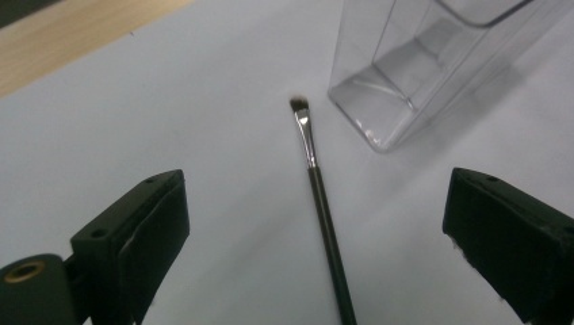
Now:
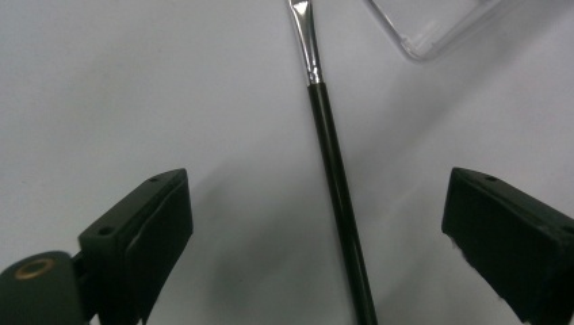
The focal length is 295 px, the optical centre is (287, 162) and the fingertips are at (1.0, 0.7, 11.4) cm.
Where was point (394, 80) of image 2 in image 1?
[366, 165]
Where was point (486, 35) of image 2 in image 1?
[427, 136]
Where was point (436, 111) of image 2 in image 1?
[397, 185]
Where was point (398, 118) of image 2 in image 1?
[371, 190]
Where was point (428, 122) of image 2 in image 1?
[392, 192]
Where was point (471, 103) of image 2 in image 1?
[422, 180]
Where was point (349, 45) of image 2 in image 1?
[335, 143]
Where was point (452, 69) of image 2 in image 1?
[406, 158]
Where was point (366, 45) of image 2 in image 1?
[346, 143]
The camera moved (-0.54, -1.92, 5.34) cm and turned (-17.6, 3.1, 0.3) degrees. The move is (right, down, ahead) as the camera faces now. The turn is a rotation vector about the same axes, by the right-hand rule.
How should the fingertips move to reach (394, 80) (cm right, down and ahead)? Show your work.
In image 1: (366, 165)
Lens distortion: small
Without the rotation = (366, 165) rotated by (17.6, -3.1, -0.3) degrees = (352, 72)
Shift in x = 352 - 394 = -42 px
Pixels from centre = 352 - 287 = 65 px
Depth = (focal length * move right - pixels from centre * move ahead) / shift = (295 * (-0.54) - 65 * 5.34) / (-42) = (-159.3 - 347.1) / (-42) = -506.4 / (-42) = 12.1 cm
Right of the camera = (x - centre x) * depth / focal length = (394 - 287) * 12.1 / 295 = 4.4 cm
Down from the camera = (y - centre y) * depth / focal length = (80 - 162) * 12.1 / 295 = -3.4 cm
From the fingertips = (right, down, depth) - fingertips = (4.4, -3.4, 12.1) - (1.0, 0.7, 11.4) = (3.4, -4.1, 0.7) cm
Would closing now pinch that exact spot? no
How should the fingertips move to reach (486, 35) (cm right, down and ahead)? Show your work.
In image 1: (427, 136)
Lens distortion: small
Without the rotation = (427, 136) rotated by (17.6, -3.1, -0.3) degrees = (417, 40)
Shift in x = 417 - 486 = -69 px
Pixels from centre = 417 - 287 = 130 px
Depth = (focal length * move right - pixels from centre * move ahead) / shift = (295 * (-0.54) - 130 * 5.34) / (-69) = (-159.3 - 694.2) / (-69) = -853.5 / (-69) = 12.4 cm
Right of the camera = (x - centre x) * depth / focal length = (486 - 287) * 12.4 / 295 = 8.4 cm
Down from the camera = (y - centre y) * depth / focal length = (35 - 162) * 12.4 / 295 = -5.3 cm
From the fingertips = (right, down, depth) - fingertips = (8.4, -5.3, 12.4) - (1.0, 0.7, 11.4) = (7.4, -6.0, 1.0) cm
Would closing now pinch that exact spot? no
